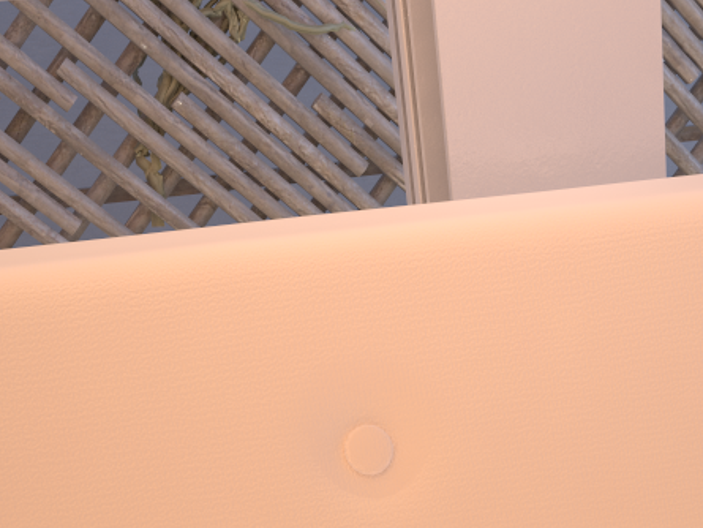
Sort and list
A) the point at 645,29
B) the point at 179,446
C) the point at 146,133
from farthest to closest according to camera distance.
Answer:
the point at 146,133
the point at 645,29
the point at 179,446

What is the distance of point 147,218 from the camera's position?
8.12 feet

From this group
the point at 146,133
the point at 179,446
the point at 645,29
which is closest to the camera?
the point at 179,446

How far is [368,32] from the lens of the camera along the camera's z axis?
2494 mm

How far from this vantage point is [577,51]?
902 millimetres

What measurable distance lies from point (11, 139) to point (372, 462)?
6.41ft

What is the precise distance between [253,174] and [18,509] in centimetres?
199

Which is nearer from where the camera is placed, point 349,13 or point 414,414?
point 414,414

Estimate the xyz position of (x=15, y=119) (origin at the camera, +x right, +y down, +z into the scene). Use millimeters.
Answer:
(-553, -215, 2412)

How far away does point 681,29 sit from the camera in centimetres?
264

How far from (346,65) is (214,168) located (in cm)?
29

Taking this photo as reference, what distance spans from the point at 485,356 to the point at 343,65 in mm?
2004

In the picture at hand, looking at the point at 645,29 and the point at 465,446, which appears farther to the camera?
the point at 645,29

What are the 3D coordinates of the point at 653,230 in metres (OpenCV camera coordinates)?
(0.12, -0.01, 0.53)

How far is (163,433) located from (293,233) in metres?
0.10

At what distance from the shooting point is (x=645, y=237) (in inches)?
20.9

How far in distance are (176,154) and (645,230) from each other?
194cm

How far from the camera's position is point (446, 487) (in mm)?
498

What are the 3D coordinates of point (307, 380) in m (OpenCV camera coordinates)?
(-0.02, 0.04, 0.50)

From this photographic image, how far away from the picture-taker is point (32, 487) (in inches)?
19.0

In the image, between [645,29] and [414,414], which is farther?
[645,29]

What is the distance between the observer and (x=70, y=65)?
93.3 inches

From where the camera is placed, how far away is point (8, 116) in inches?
149
